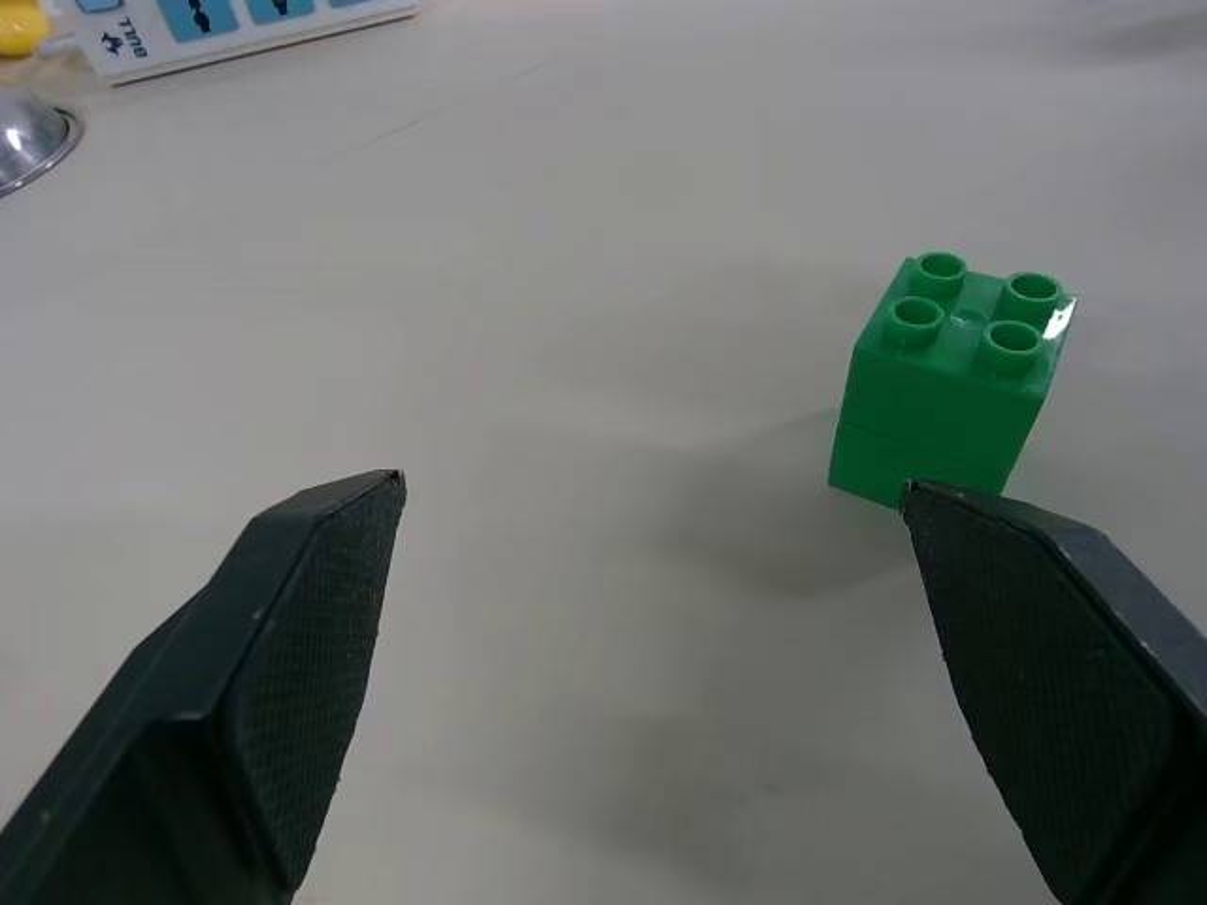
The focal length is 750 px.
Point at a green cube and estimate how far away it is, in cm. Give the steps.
Pixel: (951, 379)
Opposite edges: (852, 353), (1037, 414)
Span in pixels = √((1037 − 852)² + (414 − 353)²) = 195 px
Actual span ≈ 3.2 cm
Depth = focal length × actual span / span in pixels = 750 × 3.2 / 195 = 12.3 cm
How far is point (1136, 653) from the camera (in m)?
0.061
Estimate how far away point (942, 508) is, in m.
0.095
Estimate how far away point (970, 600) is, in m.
0.083
